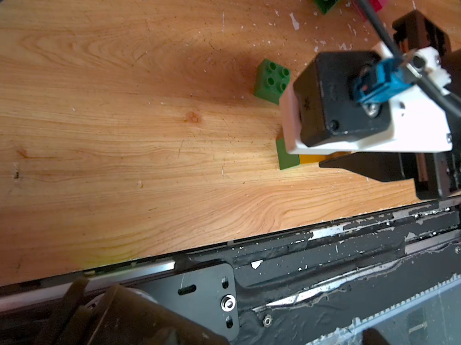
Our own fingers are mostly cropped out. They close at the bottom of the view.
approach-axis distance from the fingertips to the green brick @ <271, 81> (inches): 9.2
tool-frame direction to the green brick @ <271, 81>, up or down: up
